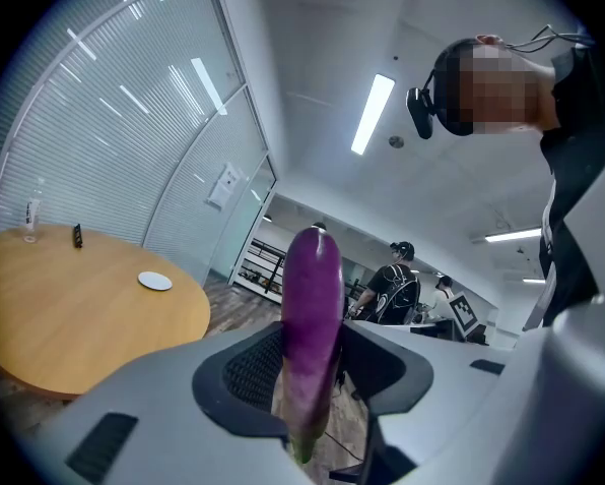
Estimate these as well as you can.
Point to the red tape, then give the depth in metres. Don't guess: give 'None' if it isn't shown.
None
Locate an eggplant with one point. Don't guess: give 'None' if it isn't shown.
(311, 330)
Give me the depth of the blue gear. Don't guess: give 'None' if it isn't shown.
None
Report the depth value at the surface at (337, 273).
0.10 meters
Compute the depth of the surface at (403, 140) in camera coordinates.
1.45 meters
